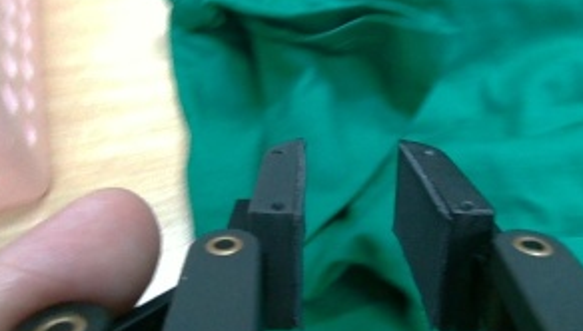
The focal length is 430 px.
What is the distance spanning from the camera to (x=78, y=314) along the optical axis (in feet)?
0.191

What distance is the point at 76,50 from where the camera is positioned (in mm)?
191

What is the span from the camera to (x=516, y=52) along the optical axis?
189mm

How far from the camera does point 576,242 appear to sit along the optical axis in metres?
0.140

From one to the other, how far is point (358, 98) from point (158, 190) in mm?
82

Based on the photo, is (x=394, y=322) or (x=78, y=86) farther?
(x=78, y=86)

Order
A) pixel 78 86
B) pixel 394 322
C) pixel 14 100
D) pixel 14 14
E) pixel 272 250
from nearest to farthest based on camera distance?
pixel 272 250 < pixel 394 322 < pixel 14 100 < pixel 14 14 < pixel 78 86

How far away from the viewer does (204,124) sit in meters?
0.169

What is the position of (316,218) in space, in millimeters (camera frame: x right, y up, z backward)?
(8, -16, -132)

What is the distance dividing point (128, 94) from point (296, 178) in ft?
0.400

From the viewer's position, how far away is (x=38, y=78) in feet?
0.560

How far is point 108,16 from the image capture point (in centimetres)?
20.5

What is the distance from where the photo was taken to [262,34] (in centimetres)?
16.9

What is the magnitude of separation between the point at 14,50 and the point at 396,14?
0.441ft

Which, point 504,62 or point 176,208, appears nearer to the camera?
point 176,208

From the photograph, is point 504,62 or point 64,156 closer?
point 64,156

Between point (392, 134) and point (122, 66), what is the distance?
118 millimetres

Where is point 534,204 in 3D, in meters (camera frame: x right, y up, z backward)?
(0.087, -0.014, -0.150)

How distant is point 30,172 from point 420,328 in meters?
0.125

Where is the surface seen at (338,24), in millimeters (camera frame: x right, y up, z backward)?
(19, 55, -167)

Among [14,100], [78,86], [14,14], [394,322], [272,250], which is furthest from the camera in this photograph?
[78,86]

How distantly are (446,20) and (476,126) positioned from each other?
4.7 centimetres

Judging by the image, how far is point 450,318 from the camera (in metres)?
0.074
